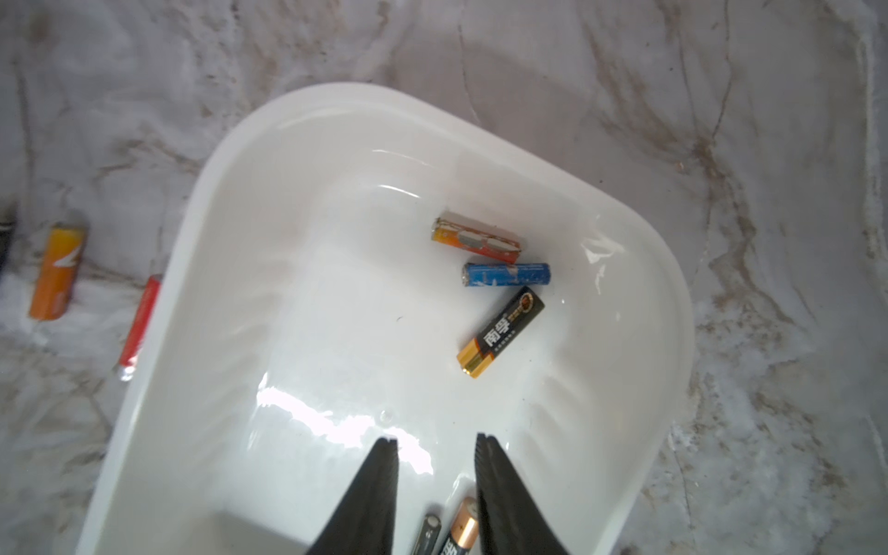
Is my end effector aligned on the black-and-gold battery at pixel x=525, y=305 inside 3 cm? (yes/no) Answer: no
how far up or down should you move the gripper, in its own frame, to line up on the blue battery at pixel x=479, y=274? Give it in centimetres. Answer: It's 2.1 cm up.
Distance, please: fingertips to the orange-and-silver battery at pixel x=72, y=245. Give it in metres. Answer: Estimated at 0.187 m.
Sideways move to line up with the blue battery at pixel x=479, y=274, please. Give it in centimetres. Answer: Just about 1.9 cm right.
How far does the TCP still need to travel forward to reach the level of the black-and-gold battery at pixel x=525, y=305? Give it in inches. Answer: 2.7 in forward.
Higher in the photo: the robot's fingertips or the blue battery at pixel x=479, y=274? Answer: In the photo, the blue battery at pixel x=479, y=274 appears higher than the robot's fingertips.
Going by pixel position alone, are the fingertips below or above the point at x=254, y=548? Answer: The fingertips appear above the point at x=254, y=548 in the image.
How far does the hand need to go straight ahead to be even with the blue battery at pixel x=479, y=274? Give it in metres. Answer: Roughly 0.073 m ahead of the tips.
